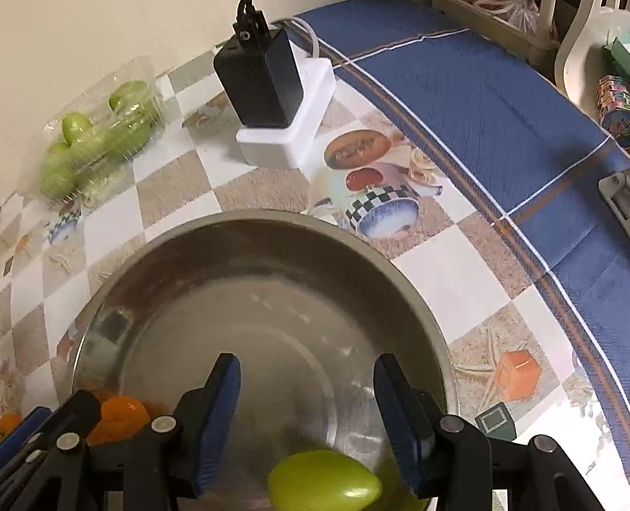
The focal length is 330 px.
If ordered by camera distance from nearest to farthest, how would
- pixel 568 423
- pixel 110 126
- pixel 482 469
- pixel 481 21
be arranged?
1. pixel 482 469
2. pixel 568 423
3. pixel 110 126
4. pixel 481 21

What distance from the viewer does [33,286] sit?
0.804ft

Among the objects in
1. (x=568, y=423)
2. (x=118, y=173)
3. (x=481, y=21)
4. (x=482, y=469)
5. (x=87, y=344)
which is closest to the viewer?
(x=482, y=469)

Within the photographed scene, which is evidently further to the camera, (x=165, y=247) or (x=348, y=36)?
(x=348, y=36)

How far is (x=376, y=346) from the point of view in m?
0.175

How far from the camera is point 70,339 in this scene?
8.35 inches

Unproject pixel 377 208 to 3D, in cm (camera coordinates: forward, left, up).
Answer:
(21.7, -4.2, 3.1)

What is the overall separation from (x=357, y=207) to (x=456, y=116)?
12.9 centimetres

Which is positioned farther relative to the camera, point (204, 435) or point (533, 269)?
point (533, 269)

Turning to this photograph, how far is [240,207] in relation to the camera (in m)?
0.239

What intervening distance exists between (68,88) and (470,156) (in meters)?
0.473

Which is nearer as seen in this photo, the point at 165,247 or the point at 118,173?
the point at 165,247

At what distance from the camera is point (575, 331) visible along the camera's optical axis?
0.511 ft

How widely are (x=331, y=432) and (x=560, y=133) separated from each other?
30.6cm

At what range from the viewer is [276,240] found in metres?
0.194

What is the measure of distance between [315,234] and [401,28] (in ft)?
1.065

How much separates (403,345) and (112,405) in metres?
0.174

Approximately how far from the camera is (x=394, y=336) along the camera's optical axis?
0.545 ft

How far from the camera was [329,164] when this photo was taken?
242 mm

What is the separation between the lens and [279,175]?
0.246 meters

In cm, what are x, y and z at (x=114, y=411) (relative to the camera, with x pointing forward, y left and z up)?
(15.5, 12.0, -9.2)

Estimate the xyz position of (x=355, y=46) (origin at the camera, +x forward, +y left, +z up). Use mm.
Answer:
(316, -46, 236)

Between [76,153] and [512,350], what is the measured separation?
0.387 meters
